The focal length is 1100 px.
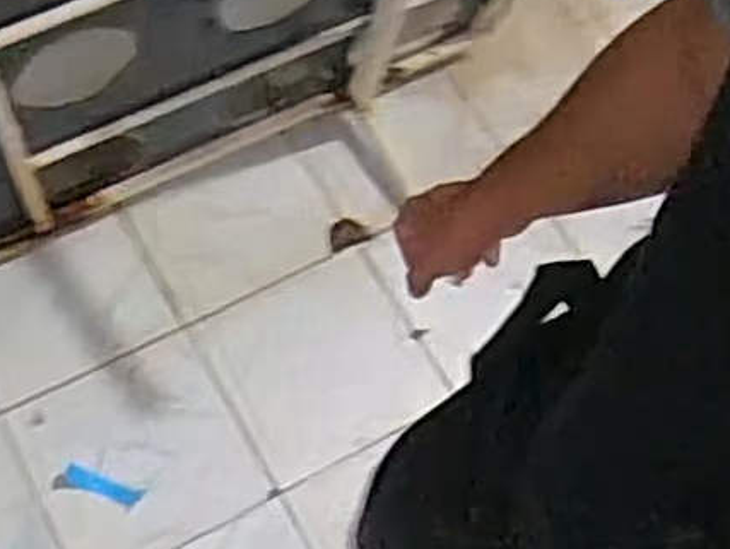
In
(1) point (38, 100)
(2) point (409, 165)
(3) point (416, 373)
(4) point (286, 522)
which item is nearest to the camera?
(1) point (38, 100)

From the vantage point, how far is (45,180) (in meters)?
1.496

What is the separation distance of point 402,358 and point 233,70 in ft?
1.576

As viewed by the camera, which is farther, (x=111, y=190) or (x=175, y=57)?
(x=111, y=190)

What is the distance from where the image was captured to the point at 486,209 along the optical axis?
727mm

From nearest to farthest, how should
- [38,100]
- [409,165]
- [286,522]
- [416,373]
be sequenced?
1. [38,100]
2. [286,522]
3. [416,373]
4. [409,165]

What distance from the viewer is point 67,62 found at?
50.84 inches

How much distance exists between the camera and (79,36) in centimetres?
124.6

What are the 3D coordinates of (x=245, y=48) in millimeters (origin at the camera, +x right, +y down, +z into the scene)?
(-160, -301, 1491)

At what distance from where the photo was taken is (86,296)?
164.8cm

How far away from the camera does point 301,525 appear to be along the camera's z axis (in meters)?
1.481

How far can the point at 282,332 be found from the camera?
1.642 meters

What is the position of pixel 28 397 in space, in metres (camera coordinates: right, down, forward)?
(-0.485, 0.177, 1.570)

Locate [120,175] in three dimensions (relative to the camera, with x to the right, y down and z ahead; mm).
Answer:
(-357, -144, 1615)

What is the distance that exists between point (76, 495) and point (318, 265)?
1.630ft

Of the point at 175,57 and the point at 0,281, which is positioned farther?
the point at 0,281

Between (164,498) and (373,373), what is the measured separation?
0.354m

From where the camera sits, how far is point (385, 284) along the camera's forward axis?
169.3 cm

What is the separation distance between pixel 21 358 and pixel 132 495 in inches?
10.82

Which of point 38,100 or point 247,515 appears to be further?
point 247,515

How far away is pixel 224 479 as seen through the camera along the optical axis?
151.0 cm

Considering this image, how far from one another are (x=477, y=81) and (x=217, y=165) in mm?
457

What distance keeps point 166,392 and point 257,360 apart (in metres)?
0.140
